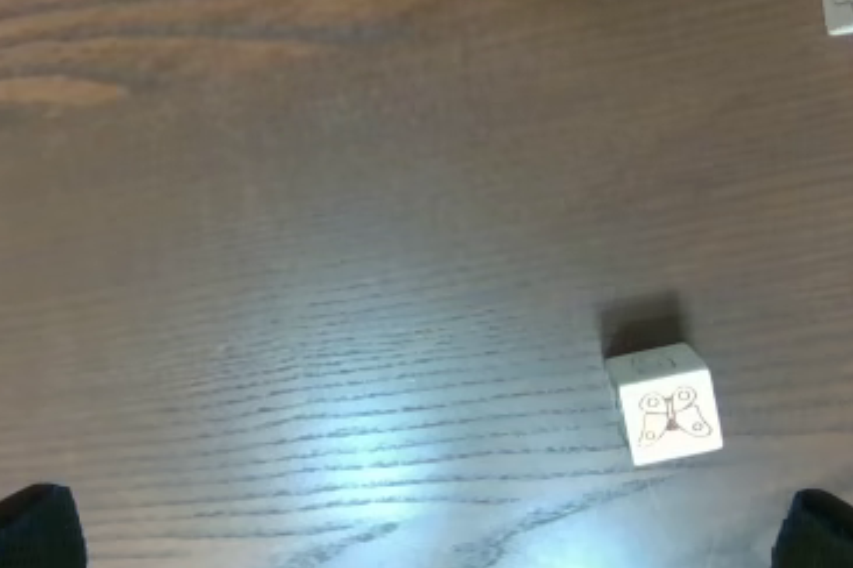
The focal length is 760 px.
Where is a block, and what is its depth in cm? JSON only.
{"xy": [660, 375], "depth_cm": 24.7}
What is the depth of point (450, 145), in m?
0.27
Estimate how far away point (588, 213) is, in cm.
27.1
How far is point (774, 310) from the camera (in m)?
0.27
